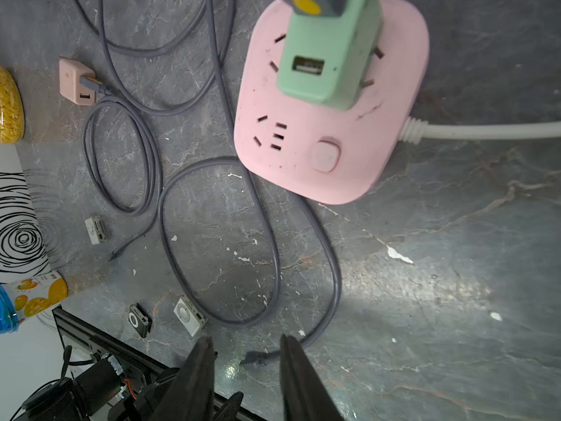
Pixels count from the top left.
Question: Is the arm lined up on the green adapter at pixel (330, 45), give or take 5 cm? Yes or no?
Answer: No.

